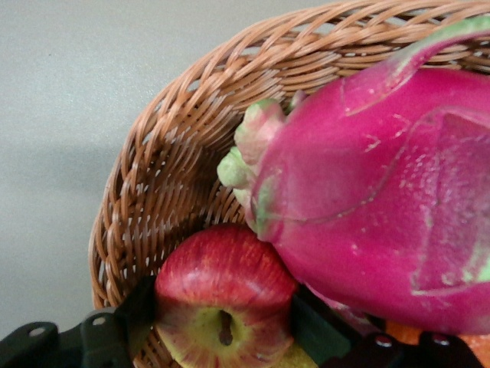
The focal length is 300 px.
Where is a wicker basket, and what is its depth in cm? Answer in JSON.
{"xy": [165, 165], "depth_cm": 14.8}
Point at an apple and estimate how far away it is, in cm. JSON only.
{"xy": [222, 295], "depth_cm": 12.4}
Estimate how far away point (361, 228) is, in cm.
9.5
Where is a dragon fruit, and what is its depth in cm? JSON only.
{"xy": [383, 192], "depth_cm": 9.2}
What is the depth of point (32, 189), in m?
0.21
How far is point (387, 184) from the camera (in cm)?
9.1
